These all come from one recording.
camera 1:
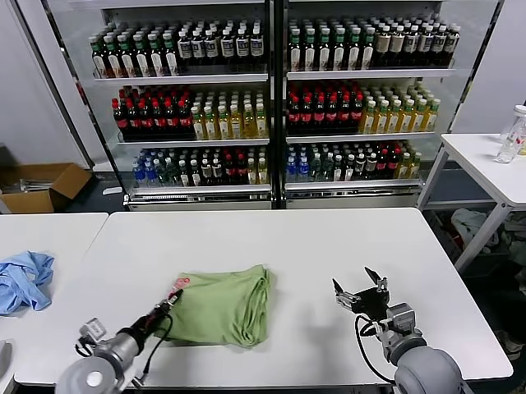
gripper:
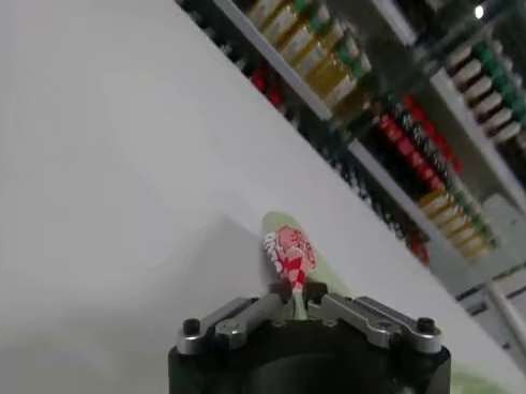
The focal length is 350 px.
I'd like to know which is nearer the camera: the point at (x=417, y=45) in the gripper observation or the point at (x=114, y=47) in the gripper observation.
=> the point at (x=114, y=47) in the gripper observation
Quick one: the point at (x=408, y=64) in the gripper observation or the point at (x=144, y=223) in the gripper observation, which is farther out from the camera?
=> the point at (x=408, y=64) in the gripper observation
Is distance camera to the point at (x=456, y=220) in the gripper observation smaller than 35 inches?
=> no
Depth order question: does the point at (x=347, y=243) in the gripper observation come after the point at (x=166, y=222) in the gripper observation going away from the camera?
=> yes
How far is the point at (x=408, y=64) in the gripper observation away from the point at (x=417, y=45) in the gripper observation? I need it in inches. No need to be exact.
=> 3 inches
